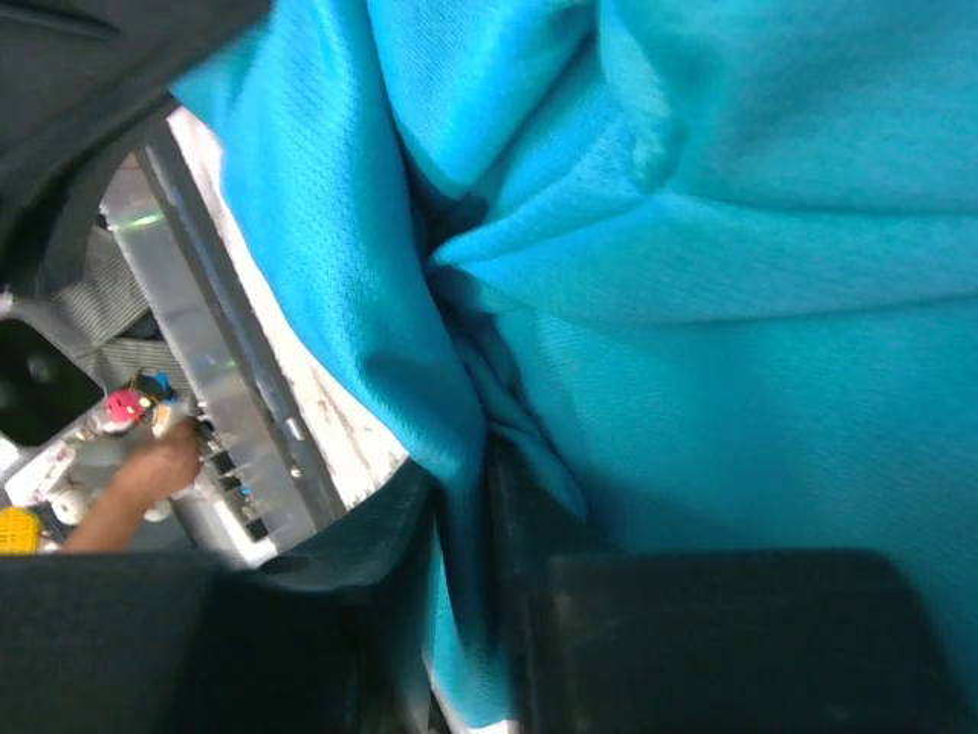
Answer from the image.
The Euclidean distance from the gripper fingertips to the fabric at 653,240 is 3.2 in.
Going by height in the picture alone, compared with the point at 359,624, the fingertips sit higher.
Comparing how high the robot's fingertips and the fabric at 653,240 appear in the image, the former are lower.
